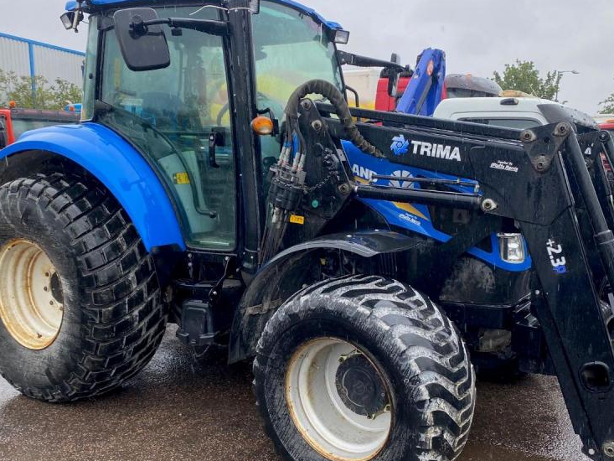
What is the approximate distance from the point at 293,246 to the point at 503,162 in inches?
41.6

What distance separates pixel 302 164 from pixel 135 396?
1826 mm

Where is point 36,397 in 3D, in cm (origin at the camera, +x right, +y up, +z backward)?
(-156, -97, -369)

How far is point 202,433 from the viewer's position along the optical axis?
328 cm

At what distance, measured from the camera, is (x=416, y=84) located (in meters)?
4.88

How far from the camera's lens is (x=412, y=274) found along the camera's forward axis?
291 cm

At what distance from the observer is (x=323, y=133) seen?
9.73 feet

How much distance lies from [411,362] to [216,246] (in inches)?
60.3

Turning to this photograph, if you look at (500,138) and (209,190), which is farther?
(209,190)

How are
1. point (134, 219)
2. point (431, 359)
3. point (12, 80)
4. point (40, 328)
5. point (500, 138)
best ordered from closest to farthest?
point (431, 359) < point (500, 138) < point (134, 219) < point (40, 328) < point (12, 80)

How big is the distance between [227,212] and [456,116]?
18.3 ft

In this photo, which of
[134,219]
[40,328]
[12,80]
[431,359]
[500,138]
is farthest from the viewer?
[12,80]

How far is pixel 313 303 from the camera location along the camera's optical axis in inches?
102

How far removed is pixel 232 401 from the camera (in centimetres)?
365

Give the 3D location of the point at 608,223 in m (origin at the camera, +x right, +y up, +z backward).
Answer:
(1.38, 0.03, -2.80)

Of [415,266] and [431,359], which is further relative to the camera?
[415,266]

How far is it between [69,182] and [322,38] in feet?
5.55

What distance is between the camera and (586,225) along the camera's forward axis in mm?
2428

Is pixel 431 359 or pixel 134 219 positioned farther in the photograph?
pixel 134 219

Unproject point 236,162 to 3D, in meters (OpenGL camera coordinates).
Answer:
(-0.37, 0.36, -3.33)

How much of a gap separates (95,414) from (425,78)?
131 inches

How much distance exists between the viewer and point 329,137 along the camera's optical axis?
2.98 m

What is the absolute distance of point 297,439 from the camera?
2752 mm
